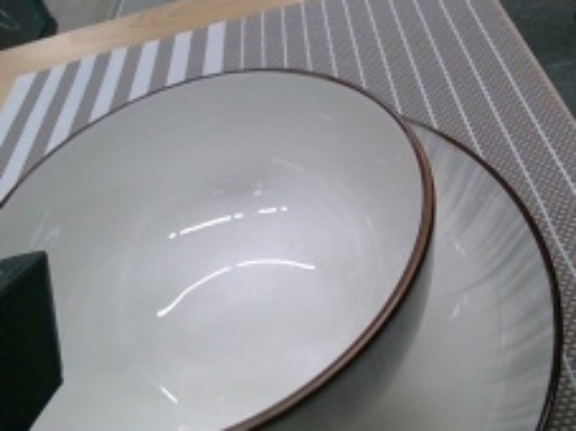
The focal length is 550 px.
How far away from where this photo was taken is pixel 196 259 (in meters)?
0.203

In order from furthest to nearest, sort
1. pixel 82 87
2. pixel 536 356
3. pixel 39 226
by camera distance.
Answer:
pixel 82 87 → pixel 39 226 → pixel 536 356

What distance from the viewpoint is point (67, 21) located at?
216.5 cm

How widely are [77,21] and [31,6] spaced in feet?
0.972

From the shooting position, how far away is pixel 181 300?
20.0cm

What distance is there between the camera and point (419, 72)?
274mm

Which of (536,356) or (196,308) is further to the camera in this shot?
(196,308)

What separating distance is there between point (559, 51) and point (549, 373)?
139.1cm

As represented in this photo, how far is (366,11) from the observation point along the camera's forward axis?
12.85 inches

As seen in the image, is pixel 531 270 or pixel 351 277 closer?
pixel 531 270

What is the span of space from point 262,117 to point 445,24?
16.6cm

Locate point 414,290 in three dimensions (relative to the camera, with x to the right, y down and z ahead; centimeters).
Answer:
(2.4, 1.4, 10.5)

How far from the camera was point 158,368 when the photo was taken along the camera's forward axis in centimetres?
18.3

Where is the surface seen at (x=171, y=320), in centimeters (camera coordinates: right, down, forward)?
(-4.2, 3.8, 19.5)

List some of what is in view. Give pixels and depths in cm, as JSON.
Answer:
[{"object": "plate", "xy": [493, 351], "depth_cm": 15.2}]

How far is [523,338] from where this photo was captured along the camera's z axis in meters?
0.144

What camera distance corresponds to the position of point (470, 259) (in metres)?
0.176

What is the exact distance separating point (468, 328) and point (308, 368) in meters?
0.050
